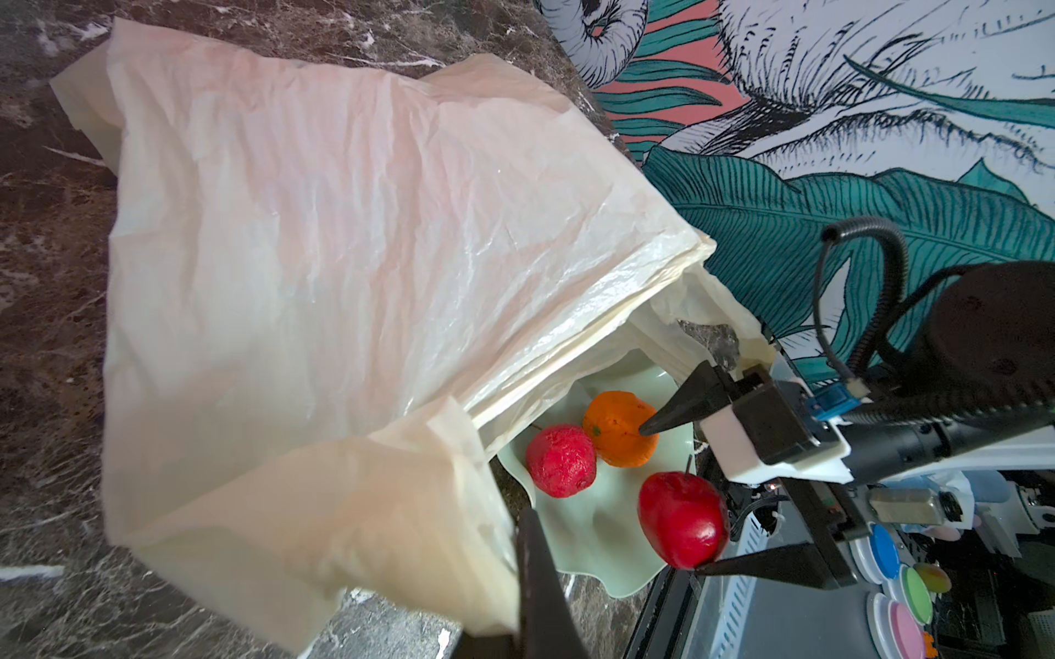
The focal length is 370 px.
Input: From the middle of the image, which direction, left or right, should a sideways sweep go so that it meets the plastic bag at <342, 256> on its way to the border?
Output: left
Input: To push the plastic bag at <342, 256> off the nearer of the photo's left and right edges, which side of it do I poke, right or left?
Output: right
